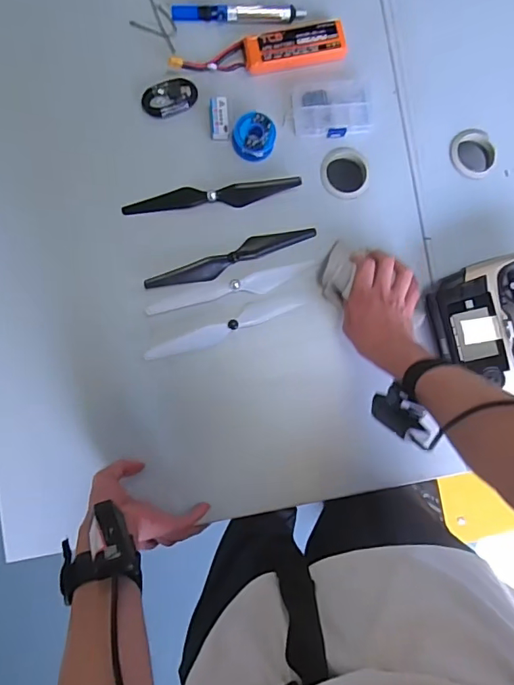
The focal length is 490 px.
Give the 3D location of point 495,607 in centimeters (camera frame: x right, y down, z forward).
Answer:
(21.5, 23.9, 44.2)

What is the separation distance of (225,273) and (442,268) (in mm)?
295

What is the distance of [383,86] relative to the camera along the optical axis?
681 millimetres

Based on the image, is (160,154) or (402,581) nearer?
(402,581)

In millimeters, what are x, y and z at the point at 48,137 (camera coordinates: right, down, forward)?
(-260, -256, 612)

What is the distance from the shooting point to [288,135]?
2.171 feet

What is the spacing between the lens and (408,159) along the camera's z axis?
0.675 metres

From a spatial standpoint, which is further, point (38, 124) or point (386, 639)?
point (38, 124)

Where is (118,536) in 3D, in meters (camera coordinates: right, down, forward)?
(-0.125, 0.175, 0.442)

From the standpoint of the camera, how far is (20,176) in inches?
23.61

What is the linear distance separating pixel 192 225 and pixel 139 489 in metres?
0.350

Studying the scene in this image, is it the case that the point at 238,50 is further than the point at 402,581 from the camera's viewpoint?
Yes

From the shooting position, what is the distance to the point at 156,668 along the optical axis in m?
0.688

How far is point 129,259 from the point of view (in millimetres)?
623

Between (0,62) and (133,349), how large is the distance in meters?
0.380

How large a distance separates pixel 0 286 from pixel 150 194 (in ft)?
0.729

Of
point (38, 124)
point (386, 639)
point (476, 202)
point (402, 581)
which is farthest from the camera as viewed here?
point (476, 202)

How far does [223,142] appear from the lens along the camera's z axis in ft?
2.130

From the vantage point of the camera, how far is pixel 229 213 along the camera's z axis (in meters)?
0.654

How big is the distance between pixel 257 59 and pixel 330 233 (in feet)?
0.805

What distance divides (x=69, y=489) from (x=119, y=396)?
0.161 m

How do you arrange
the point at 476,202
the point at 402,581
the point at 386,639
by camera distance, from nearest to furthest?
the point at 386,639 → the point at 402,581 → the point at 476,202

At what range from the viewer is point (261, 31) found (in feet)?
2.161
